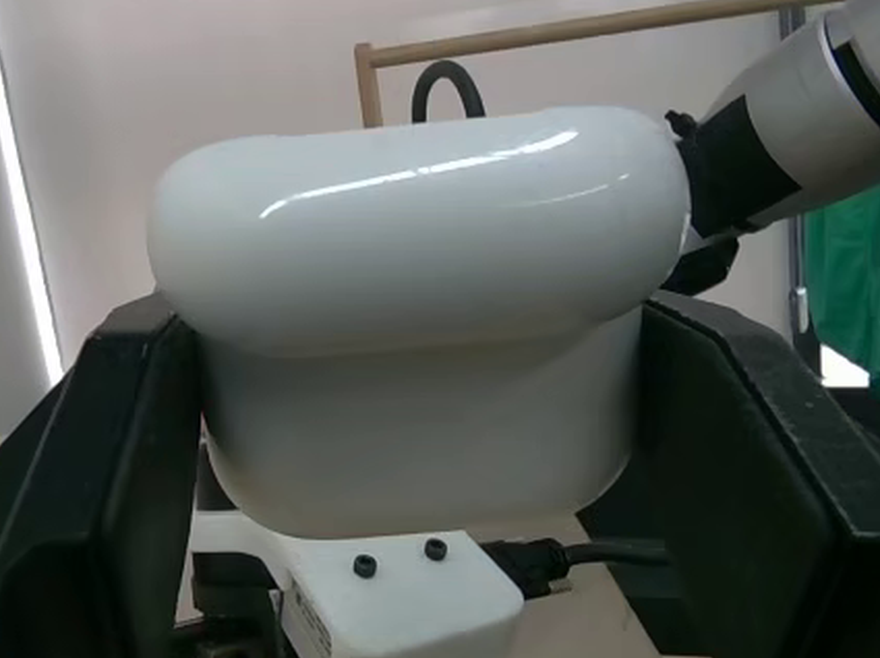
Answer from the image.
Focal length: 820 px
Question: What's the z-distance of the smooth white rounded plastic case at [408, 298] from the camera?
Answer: 3.1 in

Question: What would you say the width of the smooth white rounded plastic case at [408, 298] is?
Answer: 1.8 in

